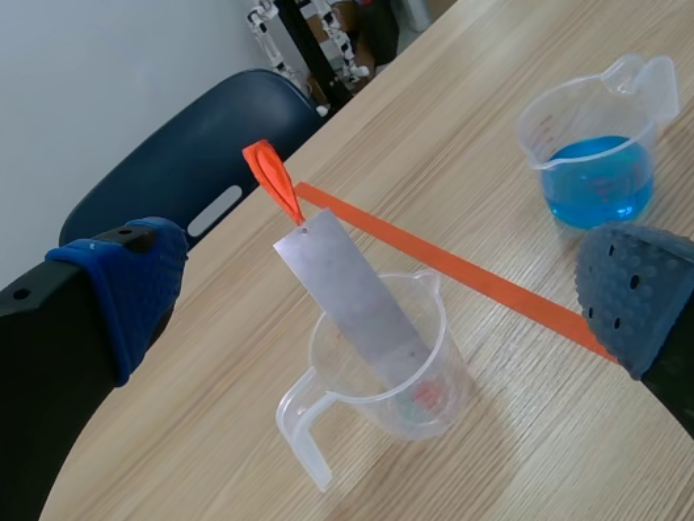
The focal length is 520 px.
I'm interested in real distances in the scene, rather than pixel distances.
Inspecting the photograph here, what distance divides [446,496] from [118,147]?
46.97 inches

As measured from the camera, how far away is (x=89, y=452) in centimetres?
49.2

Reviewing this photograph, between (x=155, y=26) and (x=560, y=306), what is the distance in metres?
1.402

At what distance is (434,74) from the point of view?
652mm

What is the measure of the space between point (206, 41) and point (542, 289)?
58.79 inches

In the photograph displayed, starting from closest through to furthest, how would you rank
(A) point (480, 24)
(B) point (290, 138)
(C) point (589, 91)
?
(C) point (589, 91) → (A) point (480, 24) → (B) point (290, 138)

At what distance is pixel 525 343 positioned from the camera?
0.367m

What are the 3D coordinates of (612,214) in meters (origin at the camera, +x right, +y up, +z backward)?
(0.193, 0.034, -0.379)

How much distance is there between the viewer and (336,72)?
2.091 metres

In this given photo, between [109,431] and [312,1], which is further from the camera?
[312,1]

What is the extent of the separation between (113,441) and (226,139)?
18.32 inches

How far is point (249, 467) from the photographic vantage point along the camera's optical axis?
401 millimetres

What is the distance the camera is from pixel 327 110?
6.314ft

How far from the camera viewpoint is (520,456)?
0.321m

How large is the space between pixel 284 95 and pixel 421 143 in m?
0.292

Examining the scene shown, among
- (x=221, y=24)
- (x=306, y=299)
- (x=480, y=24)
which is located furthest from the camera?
(x=221, y=24)

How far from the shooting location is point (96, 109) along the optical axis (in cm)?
120.1

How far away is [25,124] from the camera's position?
104.7cm

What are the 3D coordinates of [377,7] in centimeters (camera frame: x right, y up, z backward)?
(12.8, 107.9, -216.6)

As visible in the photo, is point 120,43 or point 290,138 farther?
point 120,43

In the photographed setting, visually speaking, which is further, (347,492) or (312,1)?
(312,1)

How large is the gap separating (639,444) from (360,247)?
28.7 centimetres

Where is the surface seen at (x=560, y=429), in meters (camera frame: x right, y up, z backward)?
(0.131, -0.104, -0.321)
